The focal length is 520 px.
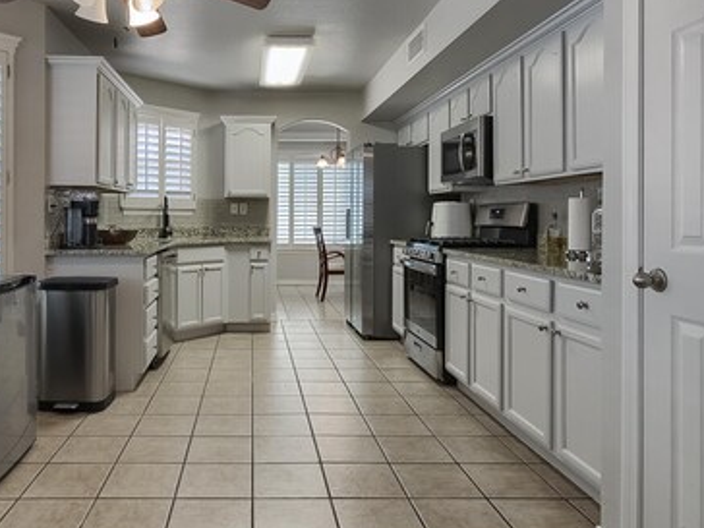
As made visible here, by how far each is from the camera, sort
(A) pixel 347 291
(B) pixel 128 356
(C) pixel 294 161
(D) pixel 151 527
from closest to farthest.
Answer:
(D) pixel 151 527, (B) pixel 128 356, (A) pixel 347 291, (C) pixel 294 161

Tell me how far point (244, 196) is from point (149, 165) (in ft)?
3.61

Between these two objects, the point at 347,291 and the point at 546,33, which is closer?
the point at 546,33

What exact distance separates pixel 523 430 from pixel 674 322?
49.7 inches

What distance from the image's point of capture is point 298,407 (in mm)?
3260

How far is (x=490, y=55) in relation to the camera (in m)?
3.61

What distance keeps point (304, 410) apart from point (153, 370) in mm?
1360

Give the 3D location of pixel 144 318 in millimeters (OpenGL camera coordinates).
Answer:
(-1426, -373, -3398)

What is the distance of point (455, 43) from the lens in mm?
3314

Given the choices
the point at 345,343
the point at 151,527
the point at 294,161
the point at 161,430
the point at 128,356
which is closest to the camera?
the point at 151,527

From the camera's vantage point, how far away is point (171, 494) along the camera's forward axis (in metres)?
2.15

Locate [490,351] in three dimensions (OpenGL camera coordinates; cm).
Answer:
(72, -46, -313)

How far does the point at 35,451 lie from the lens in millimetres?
2431

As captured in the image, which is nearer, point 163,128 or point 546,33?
point 546,33

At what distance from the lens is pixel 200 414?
302 cm

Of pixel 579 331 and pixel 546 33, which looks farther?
pixel 546 33

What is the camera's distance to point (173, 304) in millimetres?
4272

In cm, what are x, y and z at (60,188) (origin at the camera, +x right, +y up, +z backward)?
(-214, 55, -347)

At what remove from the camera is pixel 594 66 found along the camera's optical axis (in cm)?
272

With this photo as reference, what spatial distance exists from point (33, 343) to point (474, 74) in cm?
348

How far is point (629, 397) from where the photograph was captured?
1.94 metres

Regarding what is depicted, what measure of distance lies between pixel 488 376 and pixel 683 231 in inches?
64.9

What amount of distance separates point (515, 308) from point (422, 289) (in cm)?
126
